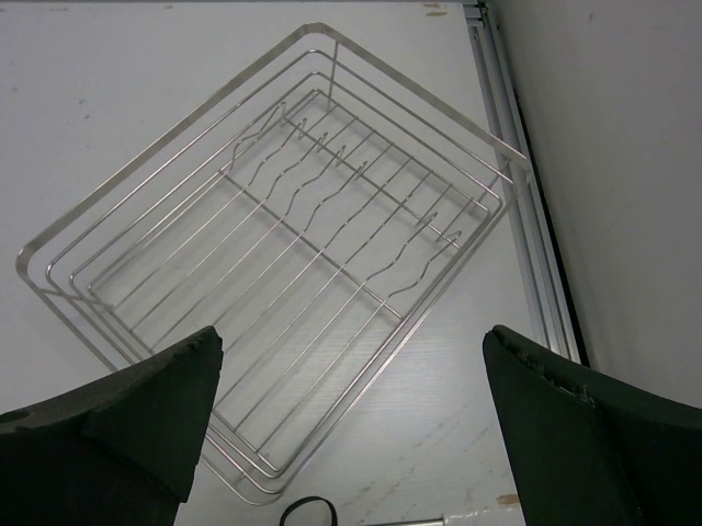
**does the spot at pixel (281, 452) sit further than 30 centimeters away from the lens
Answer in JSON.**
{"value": true}

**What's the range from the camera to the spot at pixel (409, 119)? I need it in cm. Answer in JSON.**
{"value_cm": 57.2}

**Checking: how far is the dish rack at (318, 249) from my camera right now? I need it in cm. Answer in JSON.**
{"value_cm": 49.9}

